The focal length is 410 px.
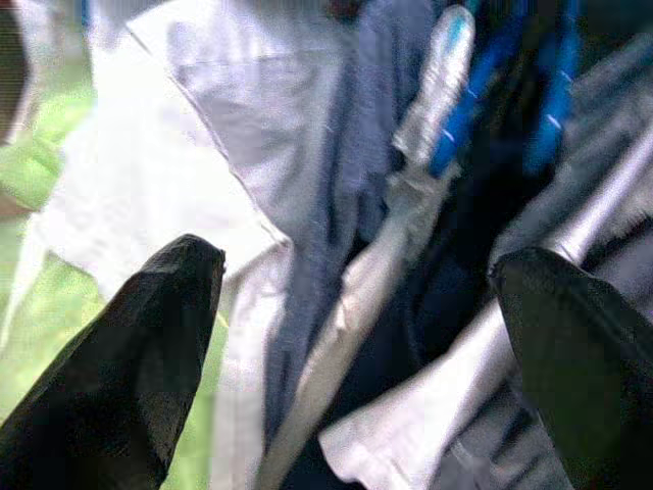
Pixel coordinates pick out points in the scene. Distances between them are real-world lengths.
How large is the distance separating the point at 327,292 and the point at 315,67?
0.177m

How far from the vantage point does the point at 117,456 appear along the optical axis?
0.060 m

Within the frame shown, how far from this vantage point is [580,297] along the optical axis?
7.2 centimetres

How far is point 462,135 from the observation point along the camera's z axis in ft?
0.665

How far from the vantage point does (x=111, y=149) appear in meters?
0.243

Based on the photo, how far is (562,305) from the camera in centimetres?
7.5

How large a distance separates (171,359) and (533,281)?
0.073m

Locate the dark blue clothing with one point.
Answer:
(479, 255)

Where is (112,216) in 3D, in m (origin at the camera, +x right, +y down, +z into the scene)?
(-0.129, -0.015, 0.252)

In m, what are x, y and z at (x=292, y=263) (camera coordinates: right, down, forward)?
(-0.021, 0.016, 0.289)

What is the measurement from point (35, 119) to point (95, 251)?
0.437ft

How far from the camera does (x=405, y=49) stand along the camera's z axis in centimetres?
21.1

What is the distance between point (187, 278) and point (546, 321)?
0.071 m

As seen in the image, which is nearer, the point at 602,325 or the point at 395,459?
the point at 602,325

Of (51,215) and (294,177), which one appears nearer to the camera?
(51,215)

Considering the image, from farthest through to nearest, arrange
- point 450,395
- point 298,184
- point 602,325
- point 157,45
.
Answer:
point 298,184, point 157,45, point 450,395, point 602,325

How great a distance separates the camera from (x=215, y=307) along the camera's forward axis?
3.93 inches

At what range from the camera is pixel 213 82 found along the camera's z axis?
26.8 cm
